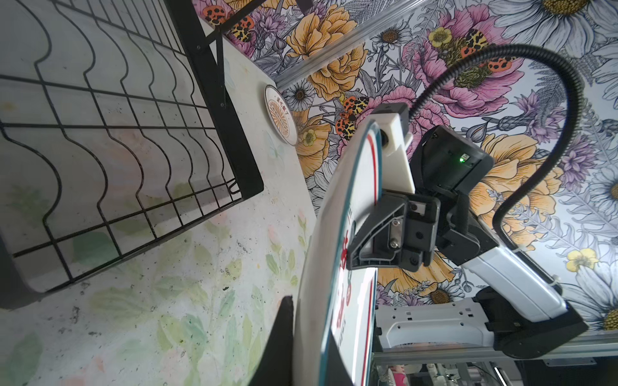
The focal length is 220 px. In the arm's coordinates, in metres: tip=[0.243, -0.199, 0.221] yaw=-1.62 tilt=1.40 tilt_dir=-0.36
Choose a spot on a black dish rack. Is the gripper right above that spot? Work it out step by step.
Black dish rack: pixel (127, 157)
Where the gripper would land: (60, 355)
Offset right in the image: about -0.047 m (measured parallel to the ground, though from here the point appears right of the landing spot)
Offset up in the image: about 0.163 m
Image right, in the arm's axes = (cos(yaw), sin(yaw)) = (cos(-1.62), sin(-1.62)) = (-0.049, -0.999)
Image up, in the arm's axes = (-sin(yaw), cos(yaw)) = (0.999, -0.049)
Move = offset right * image right + offset up * image up = -0.047 * (-0.049, -0.999) + 0.163 * (0.999, -0.049) = (0.165, 0.039) m
Goal = tip + move = (0.243, -0.199) + (0.165, 0.039) = (0.408, -0.160) m
Length of the move = sqrt(0.165^2 + 0.039^2) = 0.170 m
Lined up (within 0.02 m)? 0.170 >= 0.02, so no
